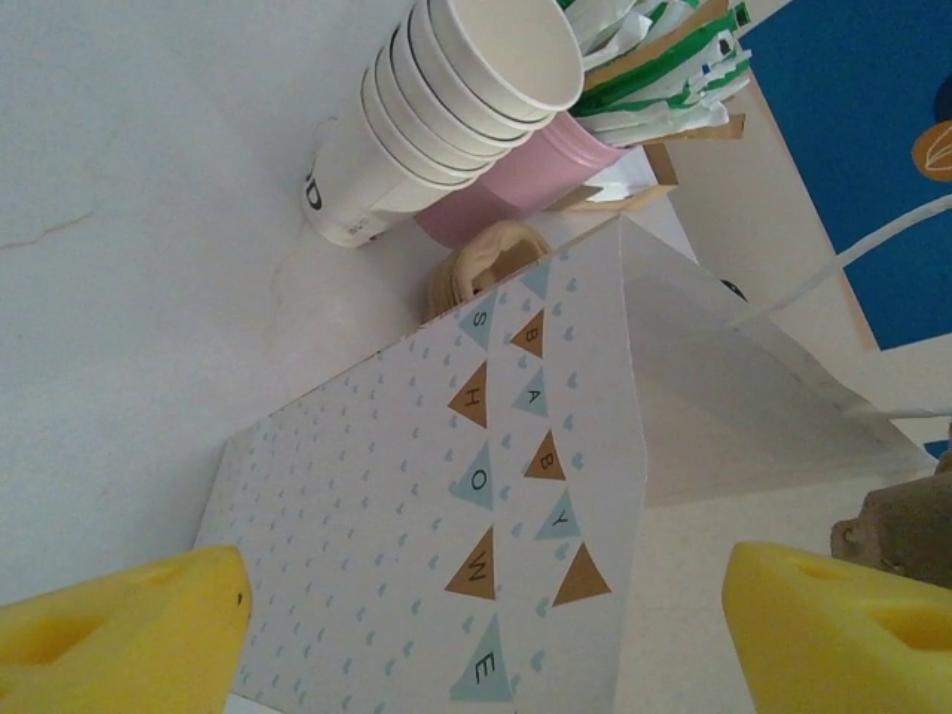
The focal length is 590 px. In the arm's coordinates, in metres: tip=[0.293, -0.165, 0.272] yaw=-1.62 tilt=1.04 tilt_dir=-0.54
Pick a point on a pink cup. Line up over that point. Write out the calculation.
Pink cup: at (563, 155)
Spot straight below the gripper: (157, 601)
Gap right in the picture ≈ 0.158 m
Gap up in the picture ≈ 0.262 m
Picture right, in the arm's axes = (cos(yaw), sin(yaw)) = (cos(-1.62), sin(-1.62)) = (-0.049, -0.999)
Picture up, in the arm's axes = (-sin(yaw), cos(yaw)) = (0.999, -0.049)
Move = gap right · picture right + gap up · picture up = 0.158 · (-0.049, -0.999) + 0.262 · (0.999, -0.049) = (0.254, -0.171) m
New position = tip + move = (0.293, -0.165) + (0.254, -0.171) = (0.547, -0.336) m
Distance to move = √(0.254² + (-0.171)²) = 0.306 m
Lined up before moving (within 0.02 m)? 0.306 ≥ 0.02, so no
